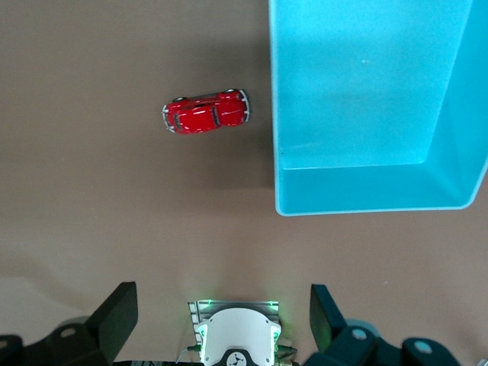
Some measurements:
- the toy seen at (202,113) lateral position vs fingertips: 4 centimetres left.
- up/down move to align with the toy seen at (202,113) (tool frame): 12 centimetres up.
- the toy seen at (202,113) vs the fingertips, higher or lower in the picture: Higher.
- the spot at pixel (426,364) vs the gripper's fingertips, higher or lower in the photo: Lower.
